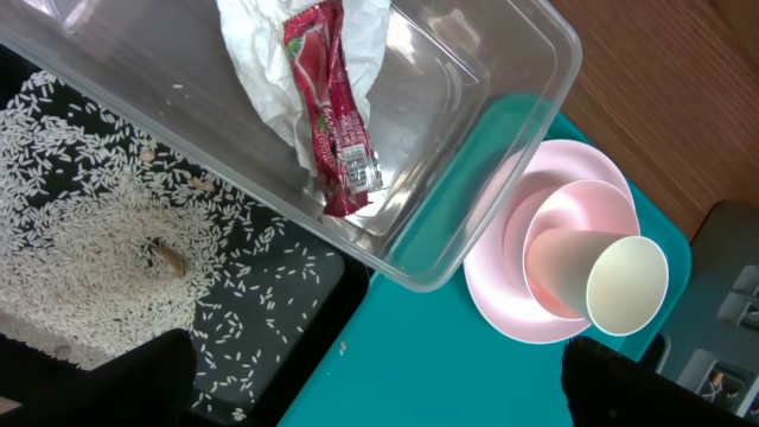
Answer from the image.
how much further forward from the gripper tips to the tray near 428,369
Answer: The tray near 428,369 is 180 mm ahead.
How far is it from the fingertips to the small cup near 599,268?
Answer: 250 mm from the fingertips.
gripper to the red sauce packet: go left or go right?
Answer: The answer is left.
